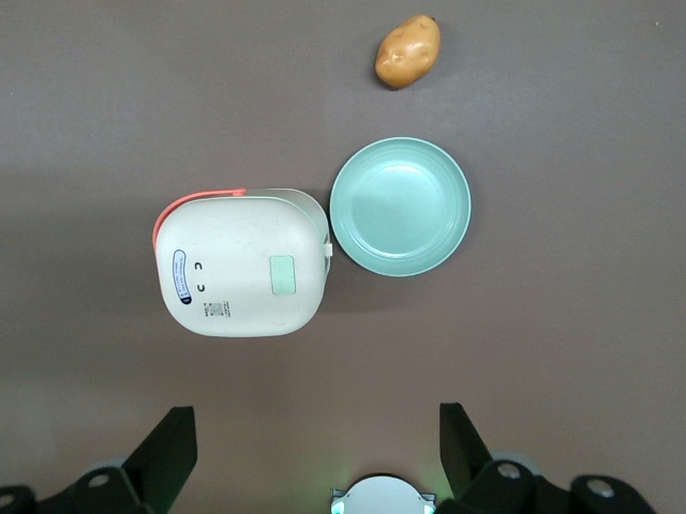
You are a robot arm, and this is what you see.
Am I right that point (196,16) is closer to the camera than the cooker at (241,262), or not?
nope
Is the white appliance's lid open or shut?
The lid is shut.
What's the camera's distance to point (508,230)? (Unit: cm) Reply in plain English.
Along the camera's viewing axis, point (508,230) is 61.1 centimetres out.
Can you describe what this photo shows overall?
Seen from above, a white appliance with a red handle sits beside a round teal plate, with a brown potato farther away. Dark gripper fingers reach in from the bottom corners, and part of a white device shows between them.
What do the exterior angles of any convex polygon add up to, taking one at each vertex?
They always add up to 360 degrees.
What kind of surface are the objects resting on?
They are resting on a plain, smooth grey-brown surface.
